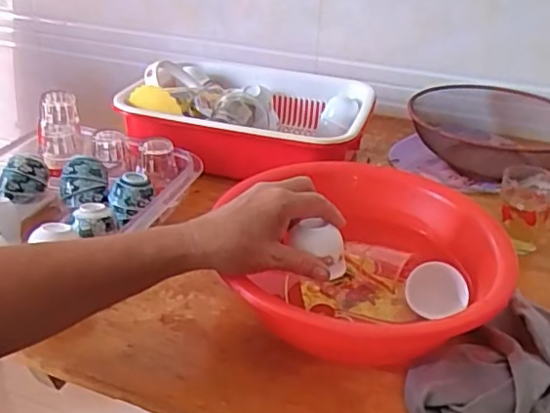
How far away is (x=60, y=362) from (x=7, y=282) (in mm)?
111

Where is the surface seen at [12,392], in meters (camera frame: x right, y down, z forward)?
(-0.489, 0.346, 1.087)

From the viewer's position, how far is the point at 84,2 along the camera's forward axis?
1.106 metres

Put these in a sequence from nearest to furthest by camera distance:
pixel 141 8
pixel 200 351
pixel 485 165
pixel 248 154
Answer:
pixel 200 351 → pixel 248 154 → pixel 485 165 → pixel 141 8

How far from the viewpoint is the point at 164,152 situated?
0.667 metres

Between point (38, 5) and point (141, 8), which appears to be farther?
point (38, 5)

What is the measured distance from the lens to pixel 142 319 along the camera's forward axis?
53.3 cm

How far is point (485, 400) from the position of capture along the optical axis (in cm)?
43.4

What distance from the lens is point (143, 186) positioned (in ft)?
2.060

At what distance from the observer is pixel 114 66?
1108mm

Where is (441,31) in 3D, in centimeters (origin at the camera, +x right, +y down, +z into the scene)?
(26.5, -27.8, 92.9)

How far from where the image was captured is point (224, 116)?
725 mm

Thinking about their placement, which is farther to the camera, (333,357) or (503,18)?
(503,18)

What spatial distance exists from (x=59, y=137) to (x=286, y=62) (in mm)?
449

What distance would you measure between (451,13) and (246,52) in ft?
1.127

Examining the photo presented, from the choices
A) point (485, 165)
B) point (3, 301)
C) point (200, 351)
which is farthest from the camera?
point (485, 165)

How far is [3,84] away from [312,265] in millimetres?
1288

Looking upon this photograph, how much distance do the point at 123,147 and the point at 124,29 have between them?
426mm

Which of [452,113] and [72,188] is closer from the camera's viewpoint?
[72,188]

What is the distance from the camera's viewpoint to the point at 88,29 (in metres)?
1.071

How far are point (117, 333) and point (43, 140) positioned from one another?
0.282 m

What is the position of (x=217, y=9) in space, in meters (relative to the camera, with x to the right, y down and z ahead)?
(-0.099, -0.339, 0.997)

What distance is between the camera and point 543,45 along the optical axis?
0.910 meters
